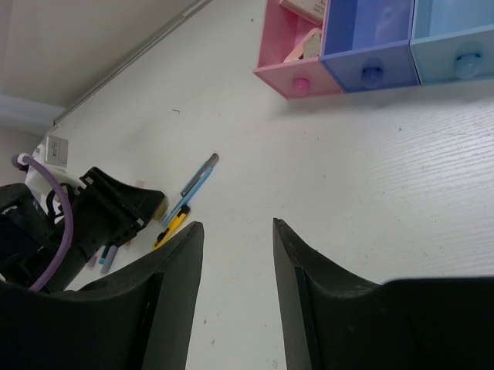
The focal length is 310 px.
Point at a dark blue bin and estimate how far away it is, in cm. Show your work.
Pixel: (366, 55)
Opposite edges: (323, 46), (409, 46)
Size in the image = 409 − 323 = 86 px
Actual size ≈ 7.5 cm
Depth = focal length × actual size / size in the image = 310 × 7.5 / 86 = 27.0 cm
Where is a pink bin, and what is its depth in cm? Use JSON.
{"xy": [299, 79], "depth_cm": 31.9}
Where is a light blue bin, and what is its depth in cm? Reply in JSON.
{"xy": [451, 44], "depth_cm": 22.6}
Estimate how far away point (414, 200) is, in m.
0.28
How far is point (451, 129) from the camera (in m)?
0.27
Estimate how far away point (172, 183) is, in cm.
47.7
